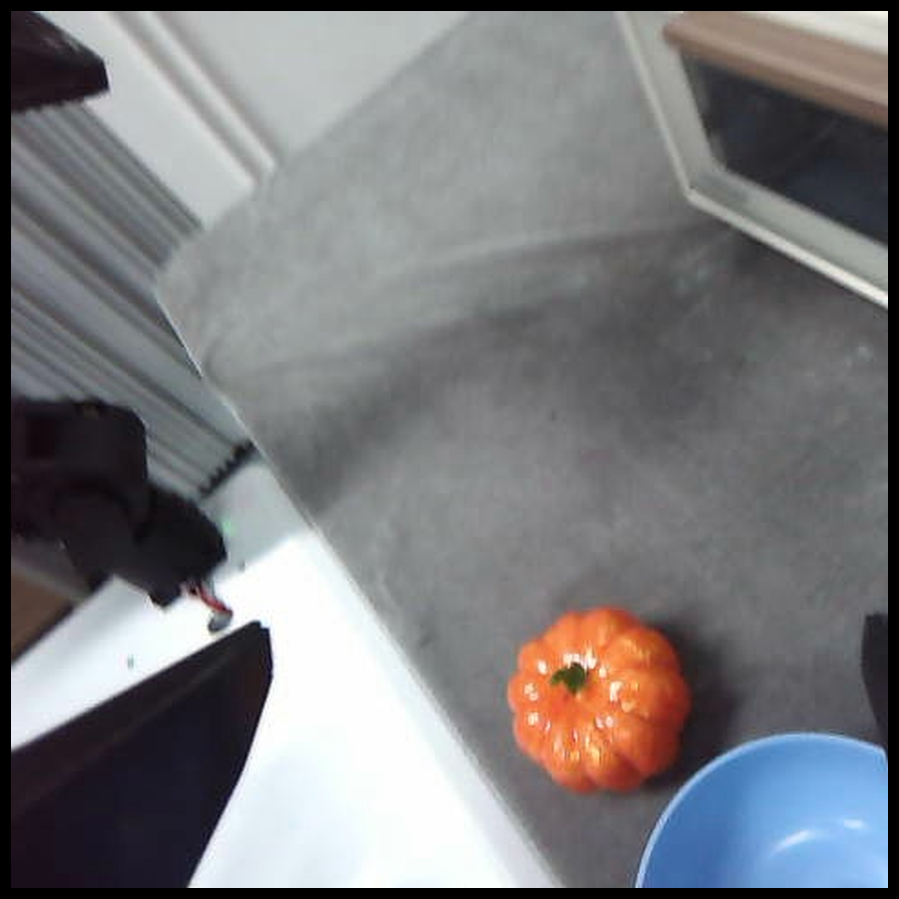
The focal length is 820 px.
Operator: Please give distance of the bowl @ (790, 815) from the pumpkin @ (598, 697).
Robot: I'd say 9.0 centimetres.
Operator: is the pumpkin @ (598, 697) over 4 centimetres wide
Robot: Yes
